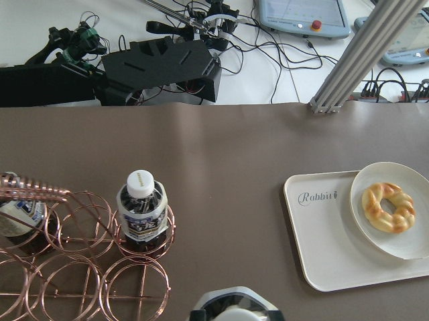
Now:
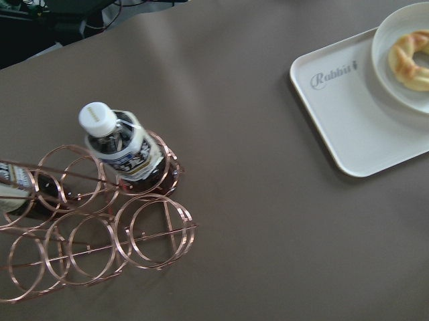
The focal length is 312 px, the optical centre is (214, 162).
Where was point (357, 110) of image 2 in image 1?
[332, 230]
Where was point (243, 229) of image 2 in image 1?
hidden
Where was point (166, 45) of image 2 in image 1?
[194, 133]
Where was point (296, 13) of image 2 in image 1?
[299, 142]
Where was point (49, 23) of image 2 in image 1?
[102, 84]
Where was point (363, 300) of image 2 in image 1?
out of view
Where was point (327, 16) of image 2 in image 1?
[321, 151]
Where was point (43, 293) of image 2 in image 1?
out of view
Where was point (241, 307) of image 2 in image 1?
out of view
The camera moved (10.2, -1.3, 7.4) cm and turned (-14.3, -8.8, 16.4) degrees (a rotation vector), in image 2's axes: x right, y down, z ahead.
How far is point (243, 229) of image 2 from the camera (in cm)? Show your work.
Match in image 1: hidden, so can't triangulate
Depth by eye ~ 47.1 cm
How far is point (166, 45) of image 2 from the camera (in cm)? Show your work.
Match in image 1: (194, 133)
Lens distortion: small
With the camera's turn undone = (194, 133) rotated by (14.3, 8.8, -16.4) degrees = (222, 52)
Disparity in x = 222 - 166 = 56 px
Pixels from centre = 222 - 214 = 8 px
Depth = (focal length * move right - pixels from centre * move ahead) / disparity = (312 * 10.2 - 8 * 7.4) / 56 = (3182.4 - 59.2) / 56 = 3123.2 / 56 = 55.8 cm
